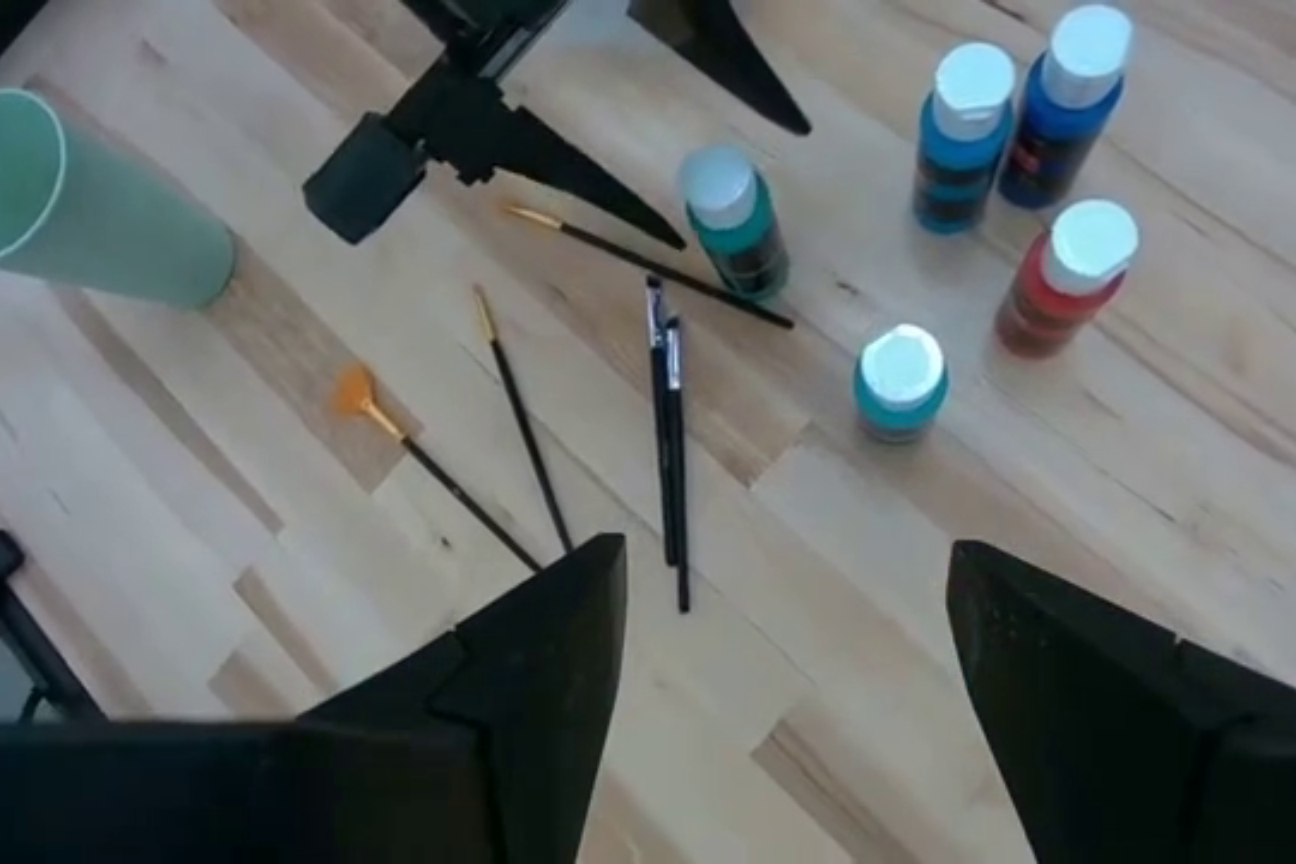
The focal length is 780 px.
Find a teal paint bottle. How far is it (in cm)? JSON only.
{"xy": [726, 190], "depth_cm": 27.7}
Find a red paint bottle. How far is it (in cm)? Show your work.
Location: (1071, 272)
Endpoints: (1032, 248), (1097, 308)
Span in pixels = sqrt((1097 - 1032)^2 + (308 - 248)^2) = 88 px
True span: about 3.1 cm
Depth = focal length * true span / span in pixels = 780 * 3.1 / 88 = 27.5 cm
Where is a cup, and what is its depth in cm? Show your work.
Location: (70, 217)
Endpoints: (74, 285), (100, 141)
Span in pixels = sqrt((100 - 74)^2 + (285 - 141)^2) = 146 px
True span: about 6.9 cm
Depth = focal length * true span / span in pixels = 780 * 6.9 / 146 = 36.9 cm
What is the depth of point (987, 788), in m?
0.324
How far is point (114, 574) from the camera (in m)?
0.426
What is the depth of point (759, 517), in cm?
36.0
